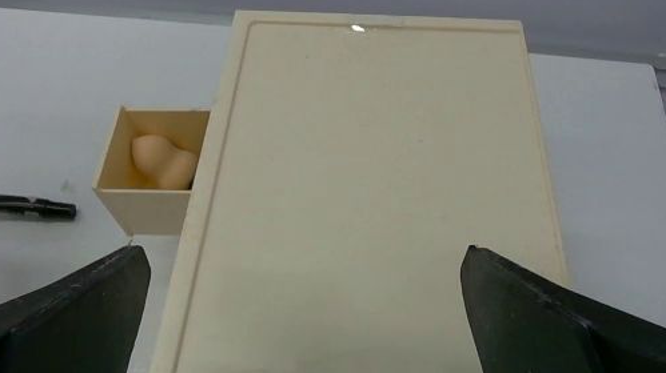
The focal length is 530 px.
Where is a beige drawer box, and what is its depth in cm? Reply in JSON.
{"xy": [373, 149], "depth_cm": 26.2}
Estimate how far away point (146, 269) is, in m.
0.151
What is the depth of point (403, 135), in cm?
26.6
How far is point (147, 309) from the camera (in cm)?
46.7
